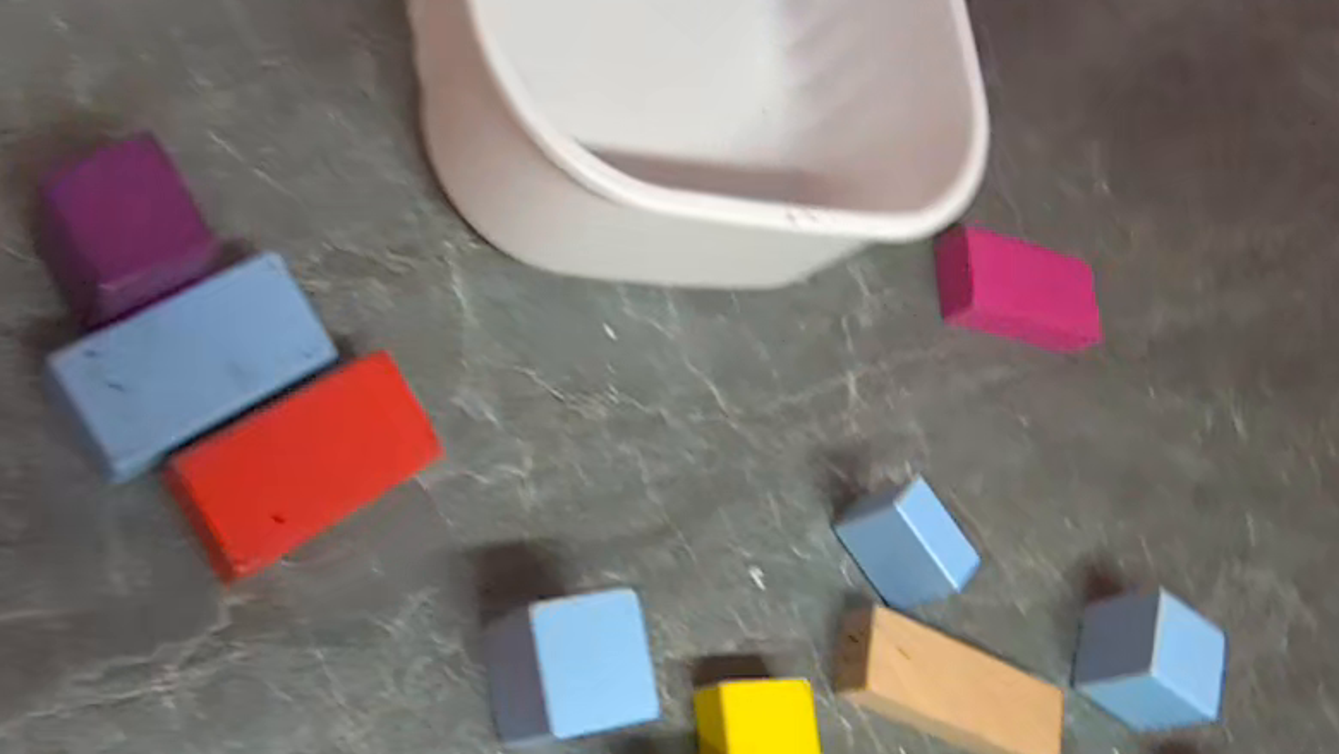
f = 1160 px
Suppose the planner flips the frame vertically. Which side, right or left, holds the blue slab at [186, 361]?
left
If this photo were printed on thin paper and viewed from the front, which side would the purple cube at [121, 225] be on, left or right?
left
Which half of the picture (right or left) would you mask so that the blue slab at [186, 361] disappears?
left
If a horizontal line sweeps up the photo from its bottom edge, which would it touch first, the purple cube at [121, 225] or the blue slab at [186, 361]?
the blue slab
